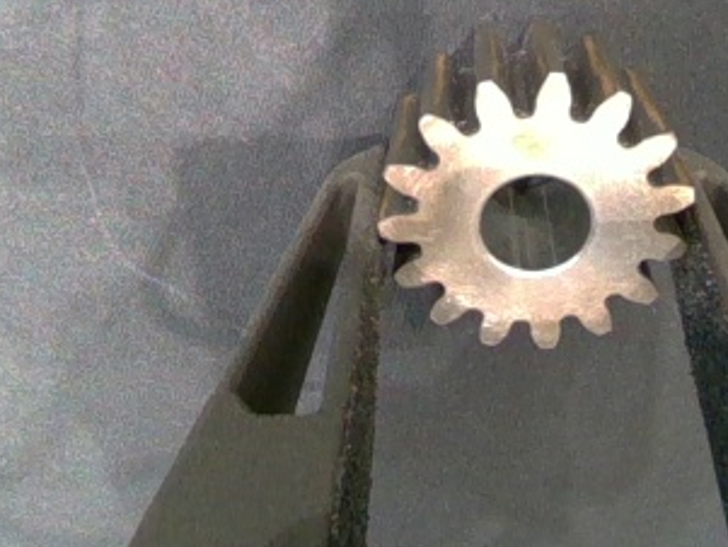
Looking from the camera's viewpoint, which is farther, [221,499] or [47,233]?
[47,233]

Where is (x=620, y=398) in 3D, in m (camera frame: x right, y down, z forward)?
(0.050, 0.024, 0.150)

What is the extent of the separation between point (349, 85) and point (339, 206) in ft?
0.08

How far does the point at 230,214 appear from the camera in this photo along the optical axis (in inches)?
5.33

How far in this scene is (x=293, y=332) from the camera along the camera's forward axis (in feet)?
0.30

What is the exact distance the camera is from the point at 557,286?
4.10 inches

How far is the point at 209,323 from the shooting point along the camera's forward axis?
0.489 feet

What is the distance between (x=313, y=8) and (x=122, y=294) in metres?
0.07

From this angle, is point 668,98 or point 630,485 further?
point 630,485

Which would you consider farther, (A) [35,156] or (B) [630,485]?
(B) [630,485]

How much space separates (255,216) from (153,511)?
0.07 metres

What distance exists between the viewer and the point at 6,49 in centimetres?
12.3

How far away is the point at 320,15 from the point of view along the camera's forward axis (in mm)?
115

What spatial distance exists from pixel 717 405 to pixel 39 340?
121 mm

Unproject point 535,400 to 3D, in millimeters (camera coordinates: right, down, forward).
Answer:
(34, 24, 152)

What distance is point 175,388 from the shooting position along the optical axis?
159mm

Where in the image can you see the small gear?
[538, 223]

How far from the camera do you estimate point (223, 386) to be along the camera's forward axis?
8.2cm
